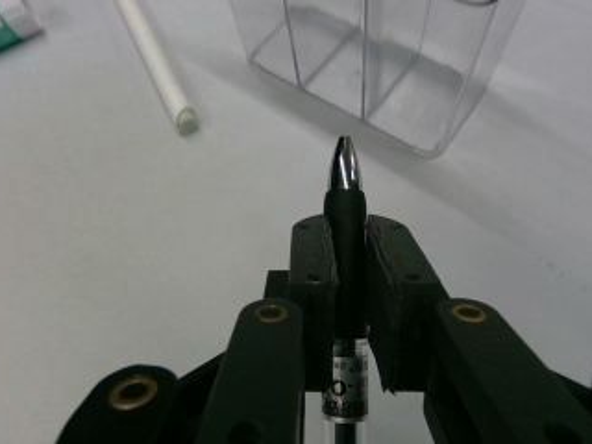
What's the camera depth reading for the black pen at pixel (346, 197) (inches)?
Maybe 3.8 inches.
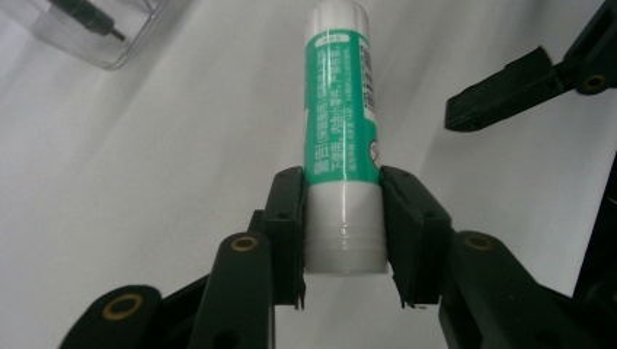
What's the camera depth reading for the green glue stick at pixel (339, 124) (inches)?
Maybe 3.3 inches.
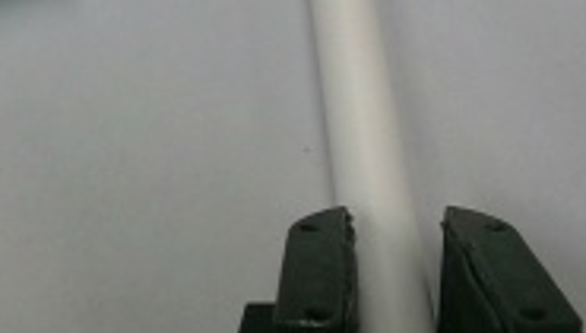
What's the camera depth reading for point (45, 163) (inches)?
Maybe 5.3 inches.
